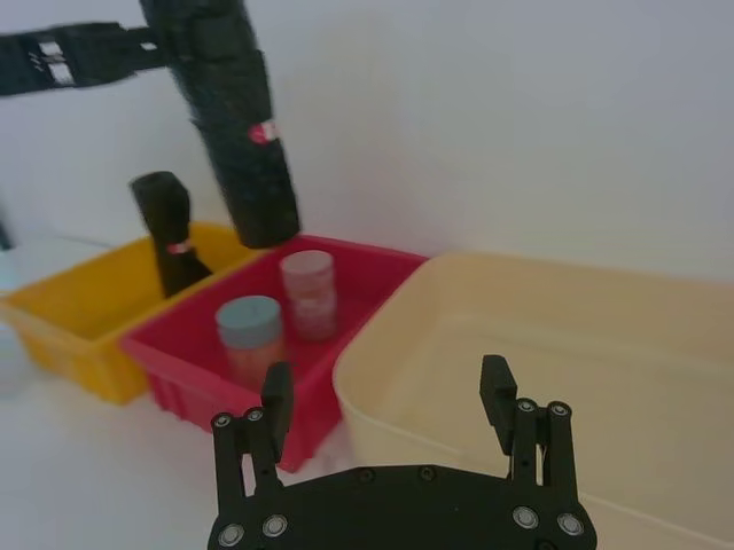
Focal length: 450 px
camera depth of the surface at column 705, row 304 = 37.0 centimetres
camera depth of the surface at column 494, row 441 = 34.2 centimetres
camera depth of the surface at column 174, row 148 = 58.0 centimetres
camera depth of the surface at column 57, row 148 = 68.5 centimetres
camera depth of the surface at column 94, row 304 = 51.3 centimetres
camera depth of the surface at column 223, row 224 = 59.9 centimetres
